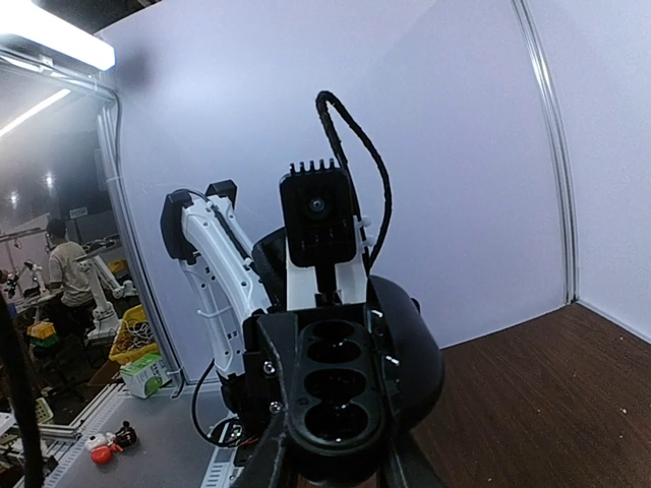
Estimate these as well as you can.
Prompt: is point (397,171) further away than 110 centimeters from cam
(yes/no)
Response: no

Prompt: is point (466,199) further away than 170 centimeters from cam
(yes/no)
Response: no

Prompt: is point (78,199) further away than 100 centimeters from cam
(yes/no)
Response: no

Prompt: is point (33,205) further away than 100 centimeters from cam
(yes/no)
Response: yes

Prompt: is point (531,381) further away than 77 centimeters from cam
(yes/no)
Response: no

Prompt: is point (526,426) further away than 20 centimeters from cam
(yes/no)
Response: yes

